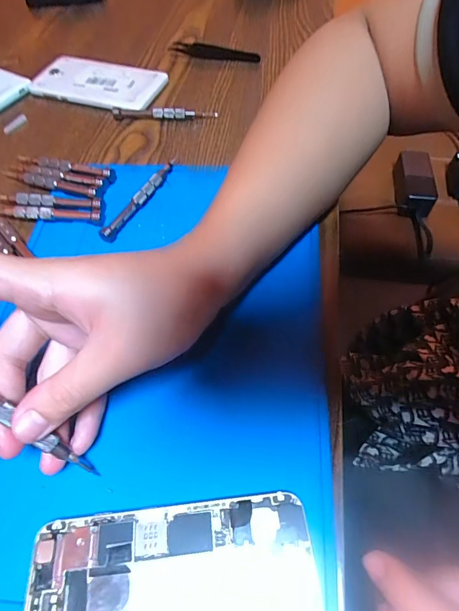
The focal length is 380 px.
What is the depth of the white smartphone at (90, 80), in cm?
41.6
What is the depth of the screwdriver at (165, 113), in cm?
38.1
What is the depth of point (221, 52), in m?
0.432
